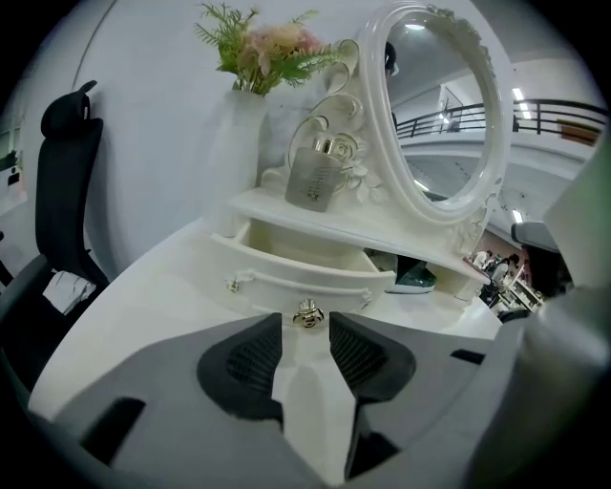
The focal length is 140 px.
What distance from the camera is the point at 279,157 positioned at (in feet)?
0.839

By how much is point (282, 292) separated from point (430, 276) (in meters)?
0.332

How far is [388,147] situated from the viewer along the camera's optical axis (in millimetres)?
211

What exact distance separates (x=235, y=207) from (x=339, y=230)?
116 mm

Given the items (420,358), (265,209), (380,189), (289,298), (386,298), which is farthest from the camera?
(380,189)

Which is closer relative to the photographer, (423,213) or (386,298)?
(386,298)

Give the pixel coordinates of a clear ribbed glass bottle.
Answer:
[314, 178]

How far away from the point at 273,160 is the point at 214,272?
0.227 metres

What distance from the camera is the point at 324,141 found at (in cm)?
16.6

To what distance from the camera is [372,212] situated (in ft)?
0.930

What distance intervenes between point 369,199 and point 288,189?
0.174 meters

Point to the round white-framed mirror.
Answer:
[443,104]

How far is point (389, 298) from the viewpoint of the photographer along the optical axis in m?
0.223

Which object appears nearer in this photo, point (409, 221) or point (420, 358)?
point (420, 358)

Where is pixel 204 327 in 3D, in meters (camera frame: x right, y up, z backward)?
(-0.095, -0.079, -0.108)

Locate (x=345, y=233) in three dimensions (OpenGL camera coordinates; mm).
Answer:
(44, 11, -157)

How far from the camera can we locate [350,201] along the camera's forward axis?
0.886 ft

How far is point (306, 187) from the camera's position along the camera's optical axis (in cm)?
18.0

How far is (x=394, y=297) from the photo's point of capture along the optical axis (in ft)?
0.747
